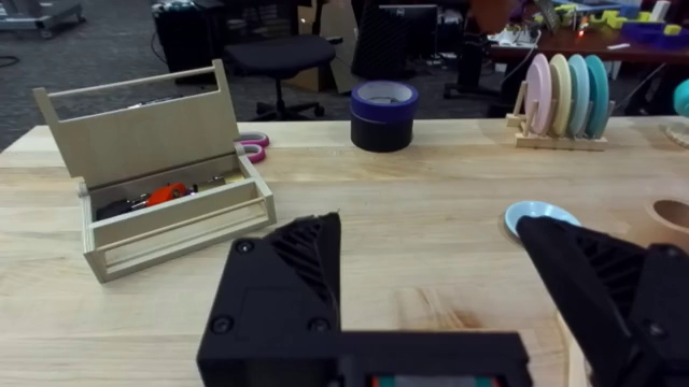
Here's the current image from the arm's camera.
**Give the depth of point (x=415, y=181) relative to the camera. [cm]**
51.6 cm

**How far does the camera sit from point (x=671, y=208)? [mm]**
388 mm

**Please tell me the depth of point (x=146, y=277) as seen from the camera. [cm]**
38.5 cm

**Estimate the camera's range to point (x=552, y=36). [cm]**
142.8 cm

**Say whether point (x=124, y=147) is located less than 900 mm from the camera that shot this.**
yes

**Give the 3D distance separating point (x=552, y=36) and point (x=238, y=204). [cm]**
145.3 cm

